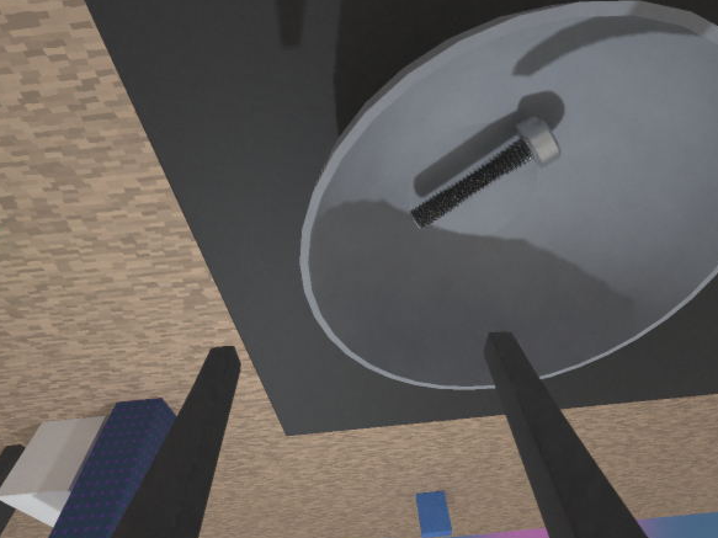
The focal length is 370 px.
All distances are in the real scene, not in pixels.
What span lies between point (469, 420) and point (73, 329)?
6.928 ft

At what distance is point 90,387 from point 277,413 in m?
2.015

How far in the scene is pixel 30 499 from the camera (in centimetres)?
176.7

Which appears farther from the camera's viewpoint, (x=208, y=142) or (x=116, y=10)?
(x=208, y=142)

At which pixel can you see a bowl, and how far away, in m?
(536, 230), 0.203 m

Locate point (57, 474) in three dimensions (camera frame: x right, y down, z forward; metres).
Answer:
(-1.440, 0.981, 1.787)

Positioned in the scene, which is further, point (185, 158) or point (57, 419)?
point (57, 419)

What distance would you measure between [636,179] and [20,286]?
1.880 meters

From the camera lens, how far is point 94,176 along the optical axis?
3.731ft

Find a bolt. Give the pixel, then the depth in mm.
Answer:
[511,158], 160 mm

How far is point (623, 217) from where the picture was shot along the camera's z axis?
0.574 ft

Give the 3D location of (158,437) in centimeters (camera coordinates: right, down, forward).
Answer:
(-100.2, 84.2, 186.0)

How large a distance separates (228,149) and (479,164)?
0.122 meters

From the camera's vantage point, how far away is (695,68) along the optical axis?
111 mm

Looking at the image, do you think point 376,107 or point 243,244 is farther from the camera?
point 243,244

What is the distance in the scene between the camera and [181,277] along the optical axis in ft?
4.641

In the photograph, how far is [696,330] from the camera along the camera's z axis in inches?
11.09

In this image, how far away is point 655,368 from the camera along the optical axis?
1.027ft

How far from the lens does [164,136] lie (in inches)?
6.62
